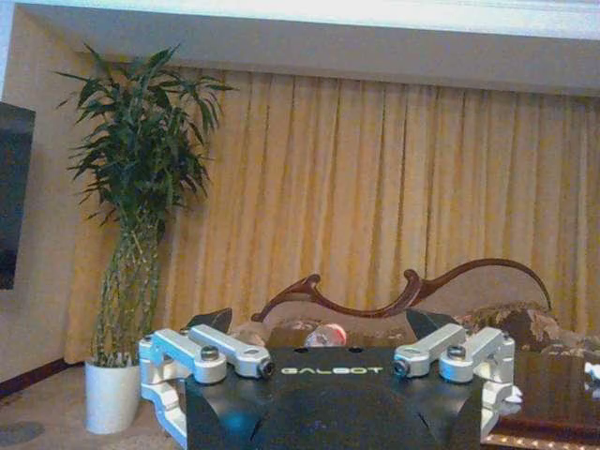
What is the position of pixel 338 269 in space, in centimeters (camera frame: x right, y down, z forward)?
(26.9, 28.6, 267.3)

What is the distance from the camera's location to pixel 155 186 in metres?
1.974

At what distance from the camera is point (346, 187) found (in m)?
2.712

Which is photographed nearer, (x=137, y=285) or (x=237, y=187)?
(x=137, y=285)

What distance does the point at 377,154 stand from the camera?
2.723m

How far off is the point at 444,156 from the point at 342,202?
0.837 metres

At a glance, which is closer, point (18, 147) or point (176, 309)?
point (18, 147)

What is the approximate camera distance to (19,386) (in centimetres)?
230.9

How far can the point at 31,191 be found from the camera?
2.285 m

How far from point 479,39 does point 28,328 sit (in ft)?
10.640

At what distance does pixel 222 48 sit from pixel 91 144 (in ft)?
3.483

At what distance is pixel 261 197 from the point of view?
2.741m

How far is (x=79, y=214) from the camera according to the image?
107.34 inches

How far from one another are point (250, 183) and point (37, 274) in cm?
153.5

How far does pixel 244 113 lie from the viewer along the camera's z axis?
2788 millimetres

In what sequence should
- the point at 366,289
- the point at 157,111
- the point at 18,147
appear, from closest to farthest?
the point at 18,147 → the point at 157,111 → the point at 366,289

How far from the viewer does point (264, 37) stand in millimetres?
2207

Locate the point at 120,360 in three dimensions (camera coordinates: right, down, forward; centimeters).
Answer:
(-100.2, 72.3, 202.9)

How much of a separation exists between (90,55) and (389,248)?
8.396ft

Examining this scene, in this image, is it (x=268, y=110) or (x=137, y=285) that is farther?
(x=268, y=110)

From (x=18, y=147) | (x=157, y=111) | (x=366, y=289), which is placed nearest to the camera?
(x=18, y=147)

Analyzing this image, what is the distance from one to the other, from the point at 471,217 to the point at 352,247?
90.3 cm

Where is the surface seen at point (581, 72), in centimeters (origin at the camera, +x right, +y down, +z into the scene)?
(173.7, -97.6, 227.1)
